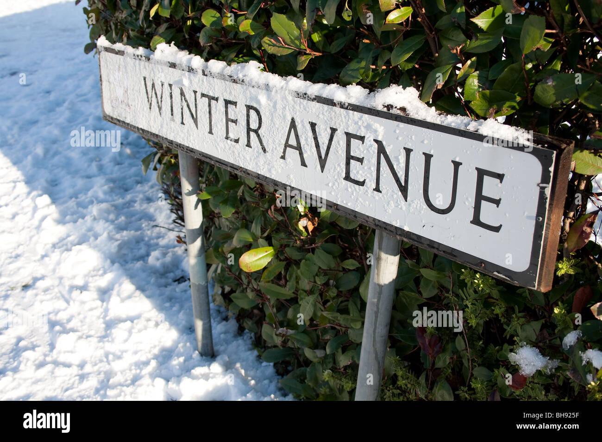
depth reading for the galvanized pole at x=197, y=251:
1.67 m
